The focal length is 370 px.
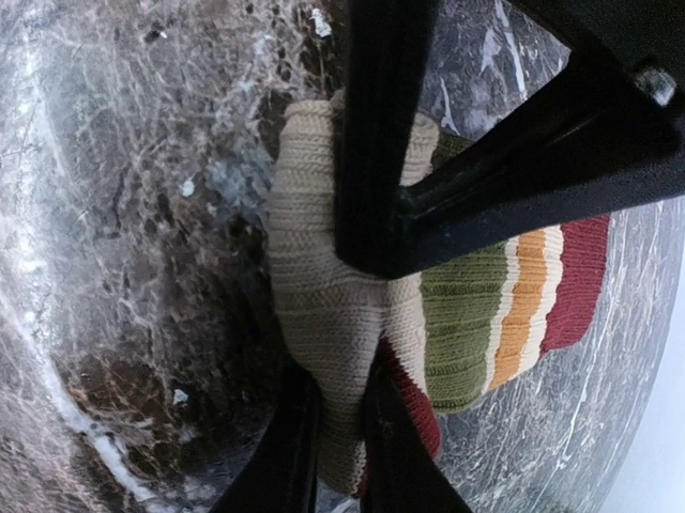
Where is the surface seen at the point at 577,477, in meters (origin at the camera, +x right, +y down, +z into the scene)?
(0.239, 0.215, 0.257)

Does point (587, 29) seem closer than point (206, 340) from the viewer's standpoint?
Yes

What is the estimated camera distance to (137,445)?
73 millimetres

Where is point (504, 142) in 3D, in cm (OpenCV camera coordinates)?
(3.2, -2.2, 6.1)

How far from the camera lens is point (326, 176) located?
72mm

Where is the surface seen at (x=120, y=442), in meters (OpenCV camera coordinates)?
(-0.051, 0.045, 0.071)

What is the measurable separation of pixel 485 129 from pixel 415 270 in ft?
0.219

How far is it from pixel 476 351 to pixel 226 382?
2.99 inches

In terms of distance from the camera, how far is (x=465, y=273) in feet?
0.327

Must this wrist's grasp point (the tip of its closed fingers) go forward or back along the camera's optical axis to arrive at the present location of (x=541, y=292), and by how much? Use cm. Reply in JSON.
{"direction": "forward", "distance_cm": 4.0}

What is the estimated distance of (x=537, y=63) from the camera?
121 millimetres

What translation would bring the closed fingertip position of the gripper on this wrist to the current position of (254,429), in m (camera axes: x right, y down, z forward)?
(-0.021, 0.015, 0.006)

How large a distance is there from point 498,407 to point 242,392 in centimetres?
11.6

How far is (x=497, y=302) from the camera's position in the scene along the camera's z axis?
108mm

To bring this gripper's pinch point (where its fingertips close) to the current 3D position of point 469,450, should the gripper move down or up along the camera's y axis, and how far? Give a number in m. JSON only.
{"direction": "down", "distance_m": 0.054}

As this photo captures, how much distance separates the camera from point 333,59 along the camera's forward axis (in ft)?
0.266

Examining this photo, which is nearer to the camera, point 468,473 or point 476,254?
point 476,254

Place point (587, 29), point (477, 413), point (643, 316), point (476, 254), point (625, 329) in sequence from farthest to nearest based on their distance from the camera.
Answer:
point (643, 316) → point (625, 329) → point (477, 413) → point (476, 254) → point (587, 29)

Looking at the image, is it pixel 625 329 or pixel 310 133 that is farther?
pixel 625 329

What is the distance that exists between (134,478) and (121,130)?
8.3 cm

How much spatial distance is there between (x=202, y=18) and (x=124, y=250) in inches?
2.08

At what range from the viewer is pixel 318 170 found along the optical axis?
72 mm

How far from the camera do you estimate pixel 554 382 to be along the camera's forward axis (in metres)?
0.167

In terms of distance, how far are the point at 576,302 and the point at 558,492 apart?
8.88 inches

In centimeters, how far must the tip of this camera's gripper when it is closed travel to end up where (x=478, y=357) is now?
5.5

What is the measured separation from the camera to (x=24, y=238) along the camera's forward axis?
2.20 inches

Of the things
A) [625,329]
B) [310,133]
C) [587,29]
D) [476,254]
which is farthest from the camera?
[625,329]
